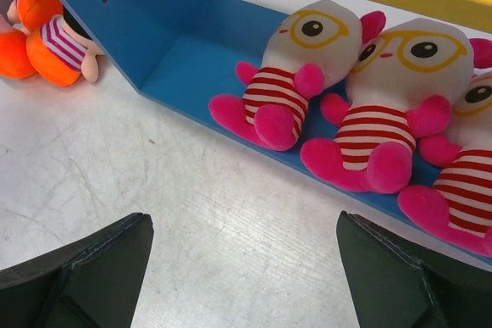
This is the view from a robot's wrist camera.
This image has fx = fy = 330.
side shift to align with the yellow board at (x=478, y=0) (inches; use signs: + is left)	-3.4
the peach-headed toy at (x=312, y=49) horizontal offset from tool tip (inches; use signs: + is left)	-2.8
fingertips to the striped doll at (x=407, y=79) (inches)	9.5
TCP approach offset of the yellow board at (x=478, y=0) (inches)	1.6
